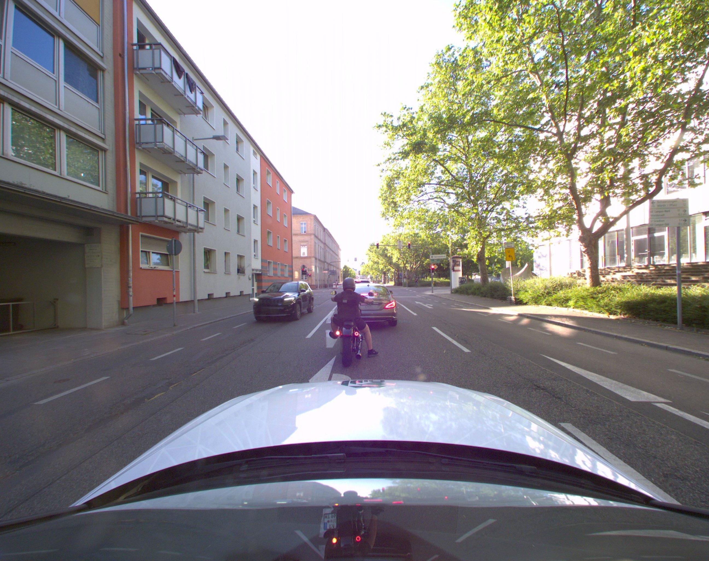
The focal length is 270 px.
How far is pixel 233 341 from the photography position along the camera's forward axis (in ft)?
23.5

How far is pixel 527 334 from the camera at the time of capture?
7.41m

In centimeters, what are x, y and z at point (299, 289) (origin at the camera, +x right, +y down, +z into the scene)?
(-289, 50, 1283)

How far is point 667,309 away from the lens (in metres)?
7.76

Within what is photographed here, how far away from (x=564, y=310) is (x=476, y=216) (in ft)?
29.6

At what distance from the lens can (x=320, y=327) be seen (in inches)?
347

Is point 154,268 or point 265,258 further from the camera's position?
point 265,258

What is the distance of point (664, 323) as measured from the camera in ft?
25.3

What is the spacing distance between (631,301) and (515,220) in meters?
13.6

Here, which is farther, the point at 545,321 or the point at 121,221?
the point at 545,321

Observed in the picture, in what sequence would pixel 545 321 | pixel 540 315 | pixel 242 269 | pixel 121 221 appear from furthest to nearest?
pixel 242 269
pixel 540 315
pixel 545 321
pixel 121 221

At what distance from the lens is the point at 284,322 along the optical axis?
1037 cm

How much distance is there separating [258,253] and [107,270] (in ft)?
42.2

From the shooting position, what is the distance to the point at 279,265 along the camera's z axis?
27179 mm

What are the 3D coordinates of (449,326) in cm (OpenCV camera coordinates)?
(298, 153, 878)

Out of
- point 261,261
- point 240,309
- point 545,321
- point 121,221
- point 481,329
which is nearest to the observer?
point 481,329

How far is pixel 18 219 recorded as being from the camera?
7155 mm

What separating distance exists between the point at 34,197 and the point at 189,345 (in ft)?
16.5

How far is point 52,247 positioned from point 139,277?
2.57 metres

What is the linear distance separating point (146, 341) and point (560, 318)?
13.7 metres

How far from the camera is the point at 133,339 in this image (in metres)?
7.77

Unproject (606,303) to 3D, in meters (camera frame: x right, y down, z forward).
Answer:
(9.00, 0.88, 9.67)
